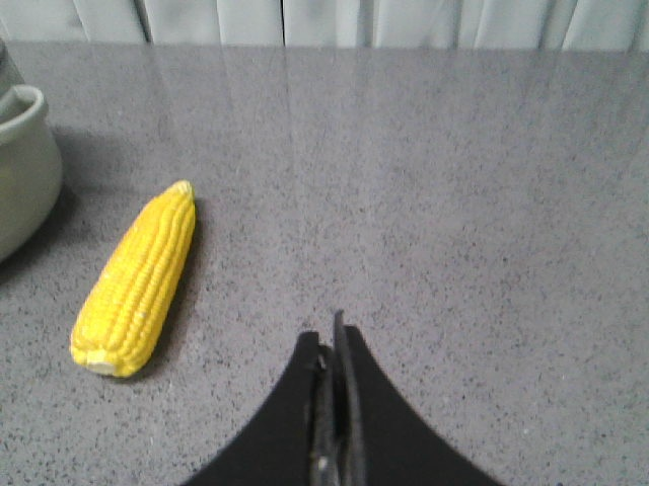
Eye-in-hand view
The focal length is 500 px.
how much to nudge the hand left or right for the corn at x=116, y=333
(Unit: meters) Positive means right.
-0.128
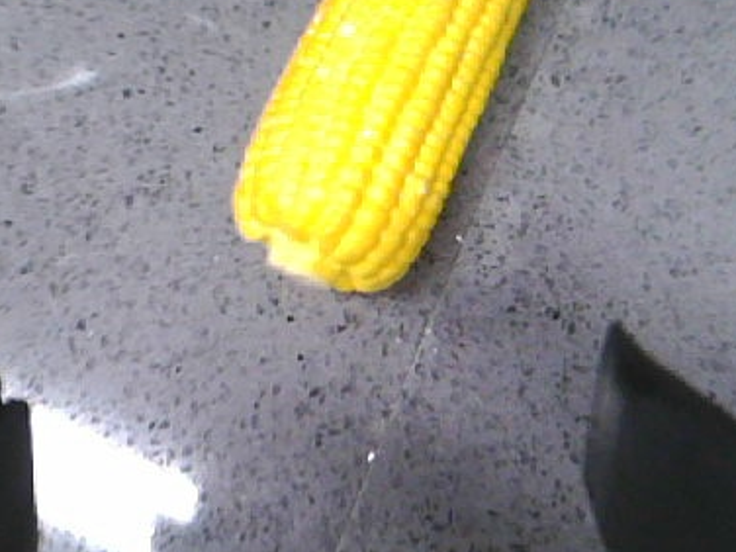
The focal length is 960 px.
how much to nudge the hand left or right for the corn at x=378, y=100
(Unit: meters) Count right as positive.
0.018
